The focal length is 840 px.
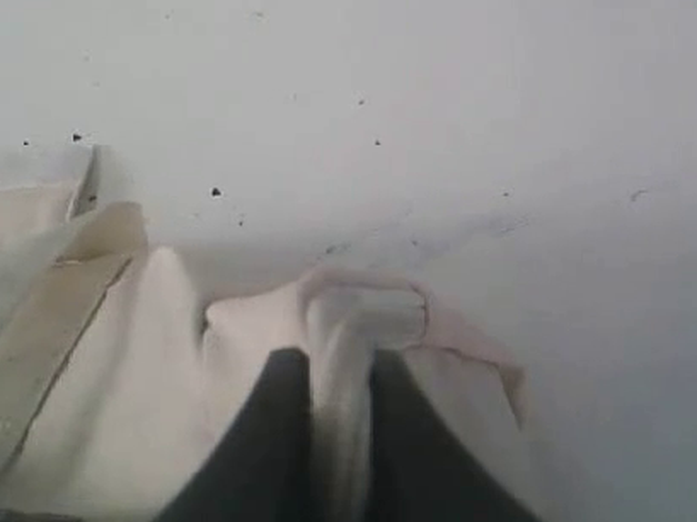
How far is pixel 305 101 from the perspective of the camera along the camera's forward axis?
1.312 feet

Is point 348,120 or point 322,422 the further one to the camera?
point 348,120

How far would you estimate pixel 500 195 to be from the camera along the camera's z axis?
363 millimetres

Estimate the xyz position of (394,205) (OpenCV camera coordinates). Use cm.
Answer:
(2.0, -2.5, 37.1)

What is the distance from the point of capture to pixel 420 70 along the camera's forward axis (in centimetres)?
39.3

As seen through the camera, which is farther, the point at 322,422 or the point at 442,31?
the point at 442,31

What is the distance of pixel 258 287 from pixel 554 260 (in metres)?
0.13

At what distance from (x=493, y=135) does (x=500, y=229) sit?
45 millimetres

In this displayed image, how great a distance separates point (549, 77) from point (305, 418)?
0.31 meters

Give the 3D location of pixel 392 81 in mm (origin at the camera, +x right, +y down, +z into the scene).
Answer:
(21, -85, 394)

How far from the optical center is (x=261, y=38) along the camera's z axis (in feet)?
1.37

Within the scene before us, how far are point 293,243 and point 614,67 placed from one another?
16.3 centimetres

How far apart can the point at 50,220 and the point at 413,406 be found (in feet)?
1.10

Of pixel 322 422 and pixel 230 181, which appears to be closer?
pixel 322 422

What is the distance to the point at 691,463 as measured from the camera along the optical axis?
31.3 cm

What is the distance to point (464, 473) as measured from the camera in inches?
3.41

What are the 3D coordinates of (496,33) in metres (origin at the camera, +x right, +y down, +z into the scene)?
(0.070, -0.107, 0.392)

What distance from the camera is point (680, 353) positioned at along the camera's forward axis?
1.071ft

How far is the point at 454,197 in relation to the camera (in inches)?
14.45

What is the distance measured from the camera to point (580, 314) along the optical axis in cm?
33.9

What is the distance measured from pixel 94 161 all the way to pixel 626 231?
250mm
